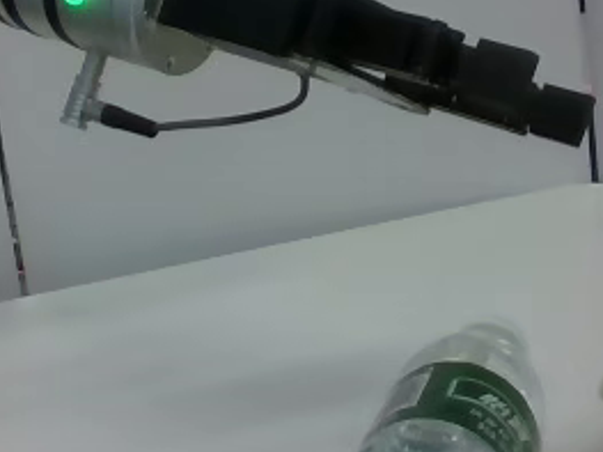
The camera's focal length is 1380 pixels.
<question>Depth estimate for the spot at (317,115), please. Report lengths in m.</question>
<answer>It's 0.929 metres away.</answer>
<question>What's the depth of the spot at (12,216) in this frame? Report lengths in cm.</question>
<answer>Its depth is about 89.1 centimetres.</answer>
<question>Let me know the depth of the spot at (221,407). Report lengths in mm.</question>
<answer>Roughly 655 millimetres.</answer>
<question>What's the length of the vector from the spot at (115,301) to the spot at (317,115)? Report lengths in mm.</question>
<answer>About 195 millimetres, straight-line.</answer>
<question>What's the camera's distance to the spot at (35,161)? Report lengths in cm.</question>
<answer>It's about 88.6 centimetres away.</answer>
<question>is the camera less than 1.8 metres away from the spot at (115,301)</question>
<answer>yes</answer>
